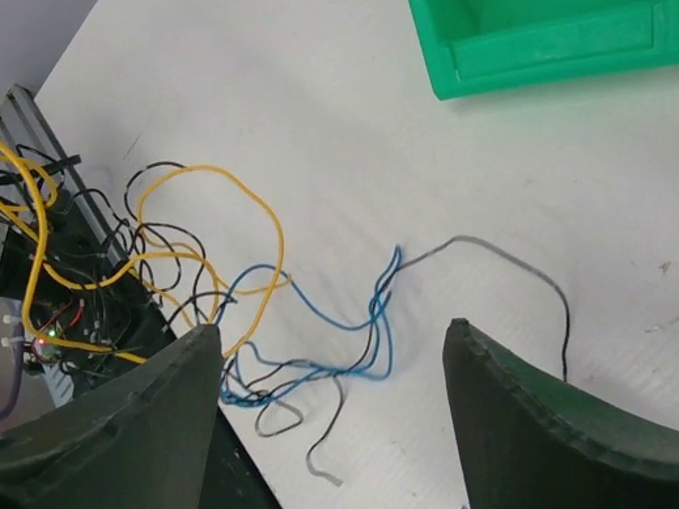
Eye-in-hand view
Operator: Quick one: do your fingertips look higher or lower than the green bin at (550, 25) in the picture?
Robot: lower
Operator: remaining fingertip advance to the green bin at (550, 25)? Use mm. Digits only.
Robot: 170
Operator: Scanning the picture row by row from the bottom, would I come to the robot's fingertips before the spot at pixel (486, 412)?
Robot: no
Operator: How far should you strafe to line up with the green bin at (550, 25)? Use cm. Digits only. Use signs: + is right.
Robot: +10
